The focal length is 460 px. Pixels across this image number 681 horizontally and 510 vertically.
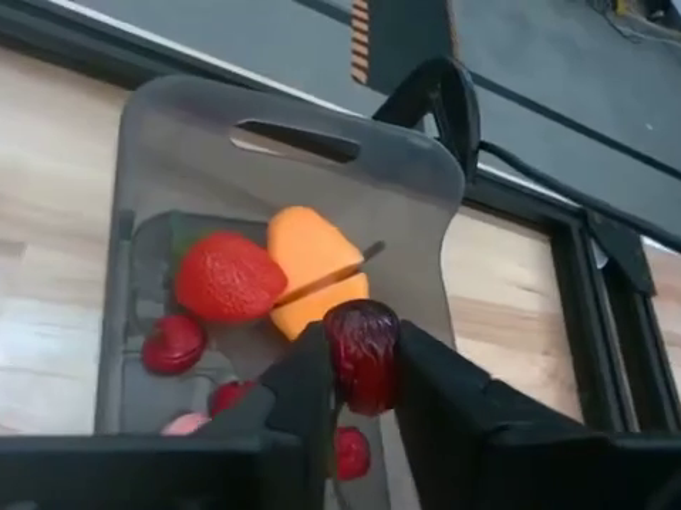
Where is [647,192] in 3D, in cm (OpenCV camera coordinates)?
(141.4, -28.8, 219.4)

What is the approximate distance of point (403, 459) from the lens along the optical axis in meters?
0.228

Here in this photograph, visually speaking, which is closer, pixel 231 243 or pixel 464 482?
pixel 464 482

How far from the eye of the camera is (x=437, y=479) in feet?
0.238

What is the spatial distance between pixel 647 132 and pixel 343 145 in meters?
2.782

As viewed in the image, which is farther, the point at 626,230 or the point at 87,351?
the point at 626,230

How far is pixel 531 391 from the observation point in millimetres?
286

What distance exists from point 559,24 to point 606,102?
501 mm

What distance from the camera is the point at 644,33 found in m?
3.035

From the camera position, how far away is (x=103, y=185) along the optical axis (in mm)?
209

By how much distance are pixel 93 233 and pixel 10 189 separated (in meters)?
0.038

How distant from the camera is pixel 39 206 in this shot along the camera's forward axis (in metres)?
0.192

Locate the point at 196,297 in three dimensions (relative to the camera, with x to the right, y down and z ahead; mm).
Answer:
(-57, 17, 178)

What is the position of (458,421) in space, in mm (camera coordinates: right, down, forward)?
(16, 23, 64)

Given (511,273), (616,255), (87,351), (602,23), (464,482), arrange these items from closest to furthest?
(464,482)
(87,351)
(511,273)
(616,255)
(602,23)

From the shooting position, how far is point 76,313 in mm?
183

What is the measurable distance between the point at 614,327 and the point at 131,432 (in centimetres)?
30.7

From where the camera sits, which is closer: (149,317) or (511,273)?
(149,317)

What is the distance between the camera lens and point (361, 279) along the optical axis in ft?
0.679

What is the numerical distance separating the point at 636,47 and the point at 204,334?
3490 millimetres

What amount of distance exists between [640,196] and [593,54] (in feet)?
2.925

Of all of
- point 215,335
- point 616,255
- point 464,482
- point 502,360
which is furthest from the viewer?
point 616,255

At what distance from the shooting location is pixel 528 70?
212.6 cm
